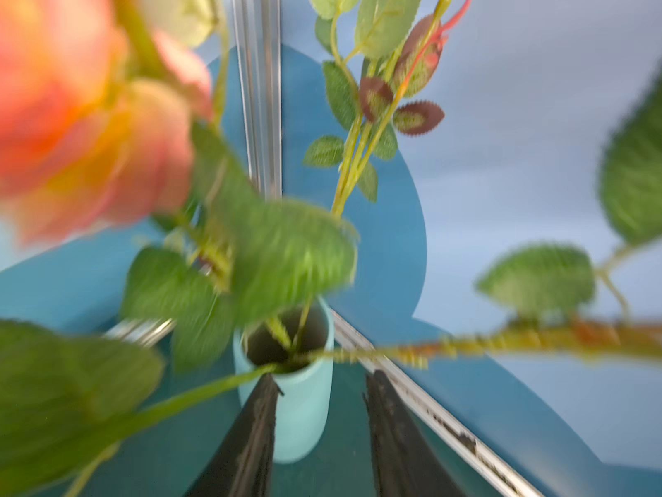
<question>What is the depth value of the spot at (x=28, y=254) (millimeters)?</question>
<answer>229</answer>
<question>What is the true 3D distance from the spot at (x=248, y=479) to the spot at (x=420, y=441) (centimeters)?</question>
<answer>4.3</answer>
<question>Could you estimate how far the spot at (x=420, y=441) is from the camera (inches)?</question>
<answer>2.8</answer>
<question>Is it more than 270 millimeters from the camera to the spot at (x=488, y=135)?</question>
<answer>no</answer>
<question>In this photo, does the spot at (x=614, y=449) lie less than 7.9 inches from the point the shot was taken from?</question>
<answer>no</answer>
